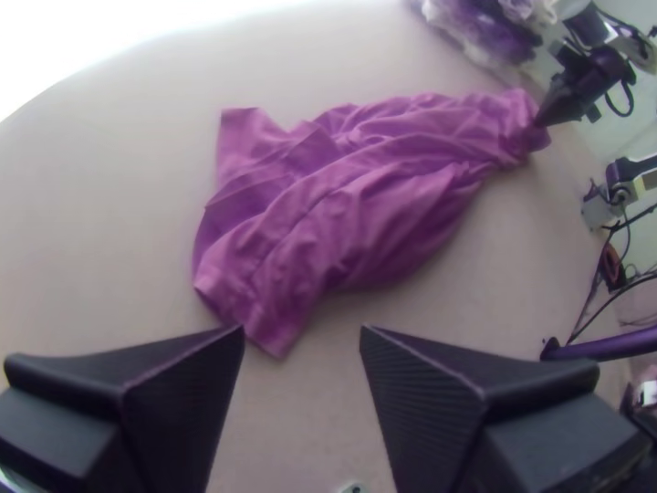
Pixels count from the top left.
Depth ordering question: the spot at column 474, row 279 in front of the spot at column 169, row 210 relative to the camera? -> no
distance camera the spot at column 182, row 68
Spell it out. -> thirty-six centimetres
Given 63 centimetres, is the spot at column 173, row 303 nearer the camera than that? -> yes
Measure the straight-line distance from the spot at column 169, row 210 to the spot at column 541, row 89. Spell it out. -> eighty-eight centimetres
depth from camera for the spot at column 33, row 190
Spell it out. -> twenty-five centimetres
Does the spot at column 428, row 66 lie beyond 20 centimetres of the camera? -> yes
